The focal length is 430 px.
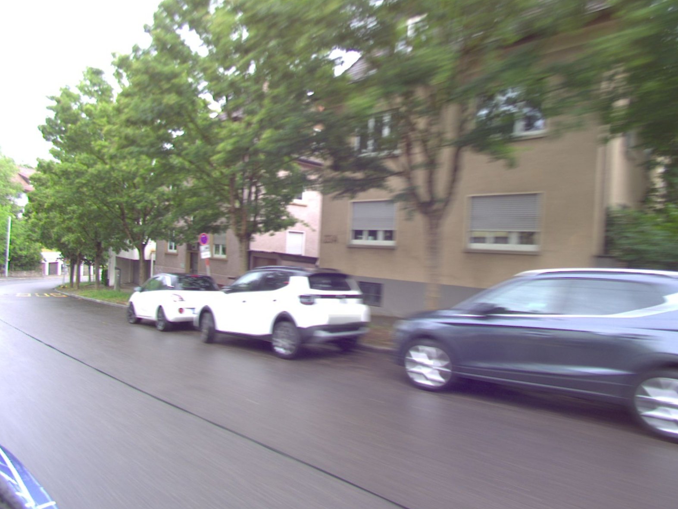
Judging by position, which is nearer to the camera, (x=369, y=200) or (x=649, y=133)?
(x=649, y=133)

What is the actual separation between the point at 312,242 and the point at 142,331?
13596 mm

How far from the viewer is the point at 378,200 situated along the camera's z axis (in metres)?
14.3

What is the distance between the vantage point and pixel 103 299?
77.8 ft

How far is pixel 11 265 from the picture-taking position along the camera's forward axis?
6513 centimetres

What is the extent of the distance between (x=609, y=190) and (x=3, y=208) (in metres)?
90.6

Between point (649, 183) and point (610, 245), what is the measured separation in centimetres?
705

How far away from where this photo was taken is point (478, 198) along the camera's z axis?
39.2ft

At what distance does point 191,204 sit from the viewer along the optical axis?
56.5 feet

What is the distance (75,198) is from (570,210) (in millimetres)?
19858

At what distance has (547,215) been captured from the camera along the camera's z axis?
10.6 metres

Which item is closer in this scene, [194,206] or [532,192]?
[532,192]

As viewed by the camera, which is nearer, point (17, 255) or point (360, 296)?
point (360, 296)

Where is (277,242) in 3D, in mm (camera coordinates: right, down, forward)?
(-3167, -599, 22299)

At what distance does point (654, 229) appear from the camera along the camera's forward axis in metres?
9.56

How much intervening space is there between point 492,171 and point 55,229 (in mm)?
34781

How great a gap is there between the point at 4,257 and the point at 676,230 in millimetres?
78300

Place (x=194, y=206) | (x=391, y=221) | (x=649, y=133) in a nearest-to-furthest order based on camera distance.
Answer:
1. (x=649, y=133)
2. (x=391, y=221)
3. (x=194, y=206)

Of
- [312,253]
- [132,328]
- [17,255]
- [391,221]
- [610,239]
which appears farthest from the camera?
[17,255]

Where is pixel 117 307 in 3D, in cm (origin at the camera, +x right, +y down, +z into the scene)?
(-999, 231, 1970)

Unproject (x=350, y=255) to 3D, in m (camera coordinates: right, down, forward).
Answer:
(0.40, 0.03, 15.12)

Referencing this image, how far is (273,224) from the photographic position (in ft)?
48.4

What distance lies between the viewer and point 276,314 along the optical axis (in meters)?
7.26
